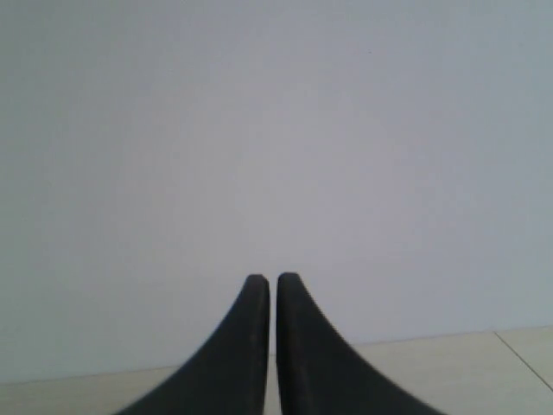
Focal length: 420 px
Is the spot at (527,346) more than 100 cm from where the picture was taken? no
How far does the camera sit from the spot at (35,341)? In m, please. Looks like 0.758 m.
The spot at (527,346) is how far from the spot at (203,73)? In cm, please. Estimated: 69.3 cm.
